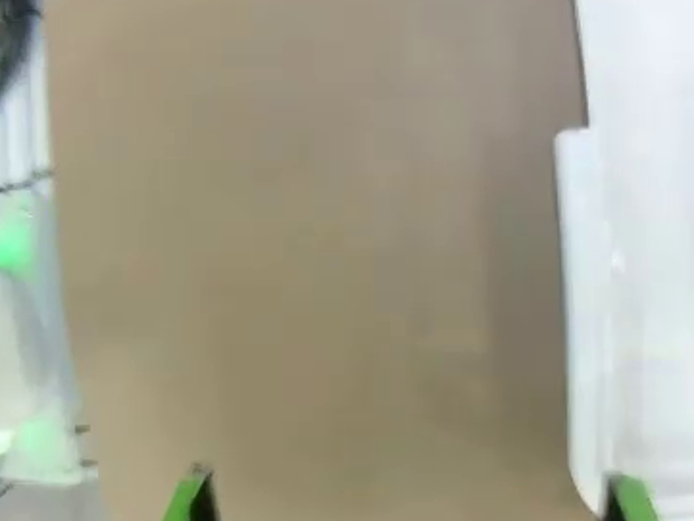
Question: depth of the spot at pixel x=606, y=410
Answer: 276 millimeters

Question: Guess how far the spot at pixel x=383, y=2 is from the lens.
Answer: 301 millimeters

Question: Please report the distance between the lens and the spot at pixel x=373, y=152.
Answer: 310 millimeters

